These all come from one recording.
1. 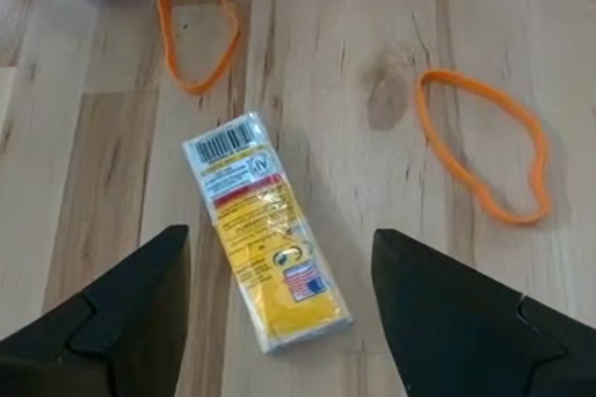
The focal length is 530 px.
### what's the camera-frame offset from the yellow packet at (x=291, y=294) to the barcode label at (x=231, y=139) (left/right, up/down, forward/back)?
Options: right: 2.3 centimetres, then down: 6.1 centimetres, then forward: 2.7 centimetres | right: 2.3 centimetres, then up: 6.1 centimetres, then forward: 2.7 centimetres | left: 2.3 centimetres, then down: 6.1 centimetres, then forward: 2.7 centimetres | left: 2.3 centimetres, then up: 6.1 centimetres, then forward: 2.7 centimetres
left: 2.3 centimetres, then up: 6.1 centimetres, then forward: 2.7 centimetres

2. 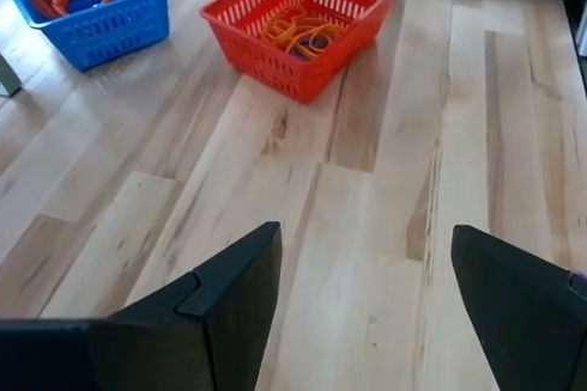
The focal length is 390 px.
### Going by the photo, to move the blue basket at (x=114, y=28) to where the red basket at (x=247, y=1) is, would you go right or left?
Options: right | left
right

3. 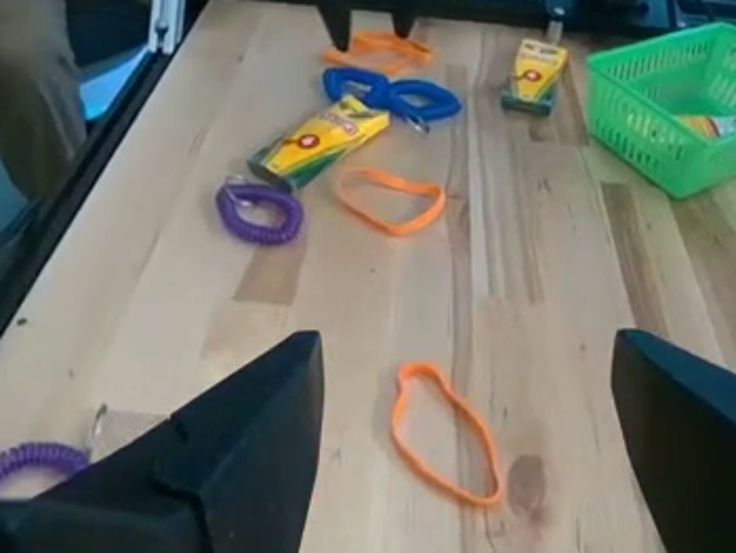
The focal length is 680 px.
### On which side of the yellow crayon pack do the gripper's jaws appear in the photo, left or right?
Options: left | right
right

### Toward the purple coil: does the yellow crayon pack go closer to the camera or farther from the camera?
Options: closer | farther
closer

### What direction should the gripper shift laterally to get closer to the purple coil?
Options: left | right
left

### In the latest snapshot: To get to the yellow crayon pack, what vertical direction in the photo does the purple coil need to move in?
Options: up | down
up

